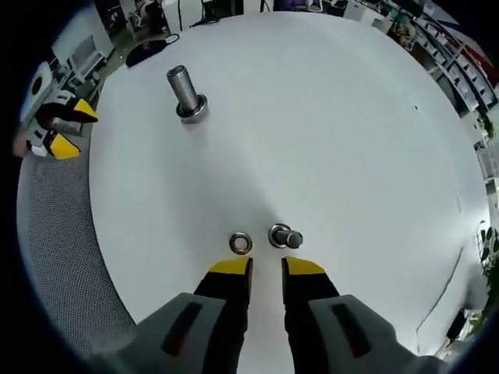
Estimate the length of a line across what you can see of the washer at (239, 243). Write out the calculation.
True span ≈ 2.0 cm
Edges: (229, 243), (252, 243)
Apparent span = 252 - 229 = 23 px
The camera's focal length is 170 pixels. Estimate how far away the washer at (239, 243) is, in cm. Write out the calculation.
Distance from the camera = focal length * true span / apparent span = 170 * 2.0 / 23 = 14.8 cm
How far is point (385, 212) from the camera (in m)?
0.14
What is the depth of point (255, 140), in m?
0.16
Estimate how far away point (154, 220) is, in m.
0.14
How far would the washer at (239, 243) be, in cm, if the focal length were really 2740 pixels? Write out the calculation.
Distance from the camera = focal length * true span / apparent span = 2740 * 2.0 / 23 = 238.3 cm
